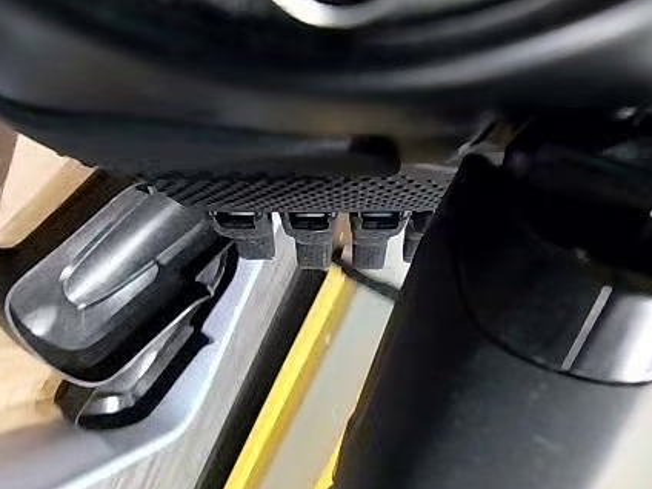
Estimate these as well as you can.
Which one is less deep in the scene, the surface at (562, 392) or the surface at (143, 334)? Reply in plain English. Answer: Of the surface at (562, 392) and the surface at (143, 334), nearest the camera position is the surface at (562, 392).
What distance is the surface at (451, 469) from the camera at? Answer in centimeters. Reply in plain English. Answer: The surface at (451, 469) lies at roughly 6.3 centimetres from the camera.
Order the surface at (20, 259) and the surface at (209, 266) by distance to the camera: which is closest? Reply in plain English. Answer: Between the surface at (209, 266) and the surface at (20, 259), the nearer to the camera turns out to be the surface at (20, 259).
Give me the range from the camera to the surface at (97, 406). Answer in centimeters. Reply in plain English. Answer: The distance between the lens and the surface at (97, 406) is 51.6 centimetres.
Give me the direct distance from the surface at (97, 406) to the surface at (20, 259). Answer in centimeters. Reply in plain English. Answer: A string stretched from the surface at (97, 406) to the surface at (20, 259) would measure 22.7 centimetres.
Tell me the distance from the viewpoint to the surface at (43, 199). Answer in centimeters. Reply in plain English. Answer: The surface at (43, 199) has a depth from the camera of 36.9 centimetres.
